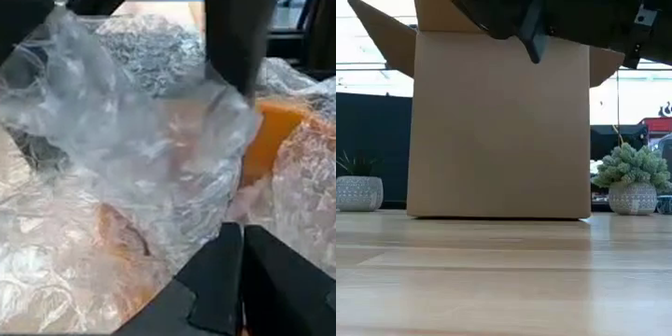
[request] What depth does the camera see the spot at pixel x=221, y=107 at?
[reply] 11.3 centimeters
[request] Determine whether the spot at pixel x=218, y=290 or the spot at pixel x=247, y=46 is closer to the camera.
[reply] The spot at pixel x=218, y=290
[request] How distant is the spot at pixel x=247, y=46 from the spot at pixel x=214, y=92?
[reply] 1.4 centimeters
